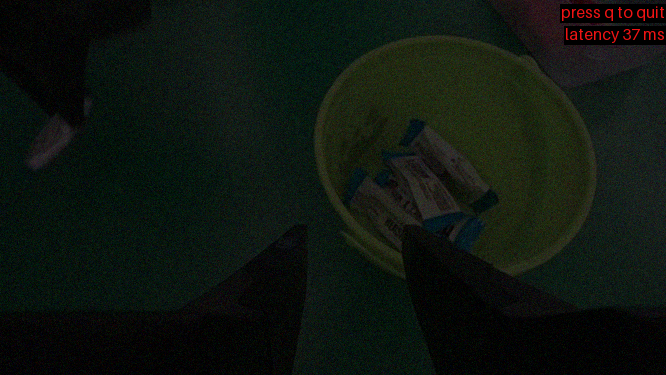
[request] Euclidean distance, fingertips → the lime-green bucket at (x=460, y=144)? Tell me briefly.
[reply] Measured from the fingertips, the lime-green bucket at (x=460, y=144) is 19.1 cm away.
